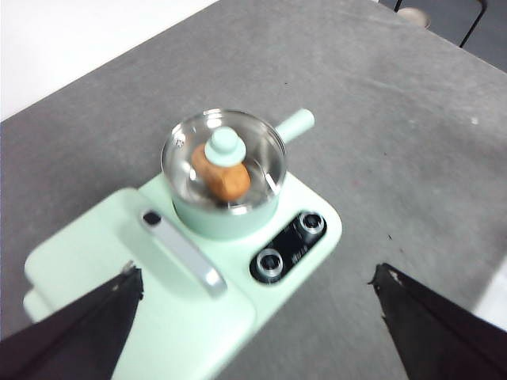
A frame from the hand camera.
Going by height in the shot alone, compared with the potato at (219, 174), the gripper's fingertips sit lower.
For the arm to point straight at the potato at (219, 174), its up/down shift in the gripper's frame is 6.5 centimeters down.
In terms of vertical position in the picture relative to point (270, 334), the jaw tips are further up.
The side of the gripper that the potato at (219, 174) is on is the left.
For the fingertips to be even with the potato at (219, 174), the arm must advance 31.6 centimeters.
